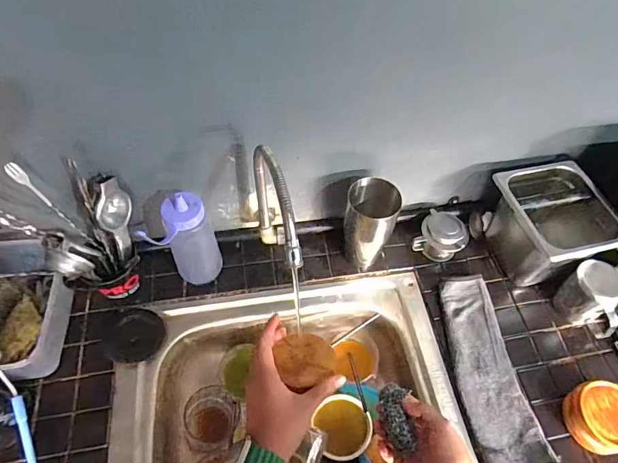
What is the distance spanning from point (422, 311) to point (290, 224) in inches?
14.25

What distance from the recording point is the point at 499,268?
783 mm

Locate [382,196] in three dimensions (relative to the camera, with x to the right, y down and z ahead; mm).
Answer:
(113, -55, 664)

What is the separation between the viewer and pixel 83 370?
662 mm

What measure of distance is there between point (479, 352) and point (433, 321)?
0.085m

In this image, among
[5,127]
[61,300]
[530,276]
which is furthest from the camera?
[530,276]

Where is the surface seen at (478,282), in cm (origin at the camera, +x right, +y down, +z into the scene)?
(29.3, 8.8, 74.3)

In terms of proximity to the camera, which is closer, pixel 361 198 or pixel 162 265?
pixel 361 198

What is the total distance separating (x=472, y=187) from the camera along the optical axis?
2.635ft

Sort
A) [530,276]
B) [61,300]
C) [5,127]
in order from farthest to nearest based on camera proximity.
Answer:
[530,276]
[61,300]
[5,127]

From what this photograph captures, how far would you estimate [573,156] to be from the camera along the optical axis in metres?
0.747

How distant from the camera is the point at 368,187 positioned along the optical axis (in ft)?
2.181

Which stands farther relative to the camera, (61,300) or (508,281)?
(508,281)

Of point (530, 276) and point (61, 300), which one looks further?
point (530, 276)

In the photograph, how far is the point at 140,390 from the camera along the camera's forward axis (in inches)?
25.53

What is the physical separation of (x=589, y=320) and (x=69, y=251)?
79.2 centimetres

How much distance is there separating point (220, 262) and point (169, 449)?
0.291 metres

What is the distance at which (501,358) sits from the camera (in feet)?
2.231

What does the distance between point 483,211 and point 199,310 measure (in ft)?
1.803

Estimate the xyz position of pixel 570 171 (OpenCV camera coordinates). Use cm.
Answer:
(43.7, -10.0, 71.0)

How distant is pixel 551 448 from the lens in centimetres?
60.4

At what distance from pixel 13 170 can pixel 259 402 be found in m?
0.425

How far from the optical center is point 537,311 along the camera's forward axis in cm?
76.0
